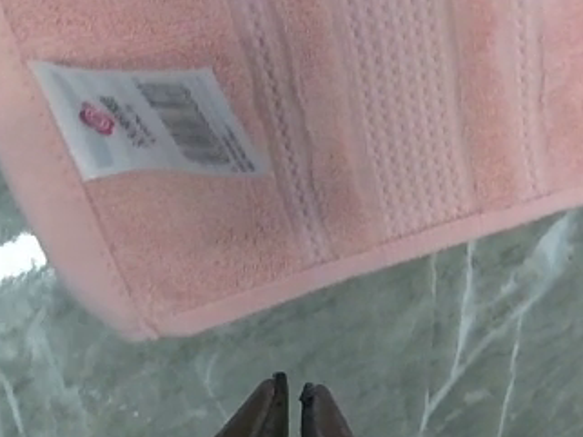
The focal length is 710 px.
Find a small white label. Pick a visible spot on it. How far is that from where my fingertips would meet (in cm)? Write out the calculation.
Where the fingertips would meet: at (294, 397), depth: about 14.9 cm
Small white label: at (153, 118), depth: about 17.0 cm
Ahead = object depth - fingertip depth = 17.0 - 14.9 = 2.1 cm
Right of the fingertips: about -3.5 cm
Down from the fingertips: about -6.4 cm
Straight-line distance = sqrt(ahead^2 + right^2 + down^2) = sqrt(2.1^2 + (-3.5)^2 + (-6.4)^2) = 7.6 cm
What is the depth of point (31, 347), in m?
0.19
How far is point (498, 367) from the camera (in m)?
0.23
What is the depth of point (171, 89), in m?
0.17
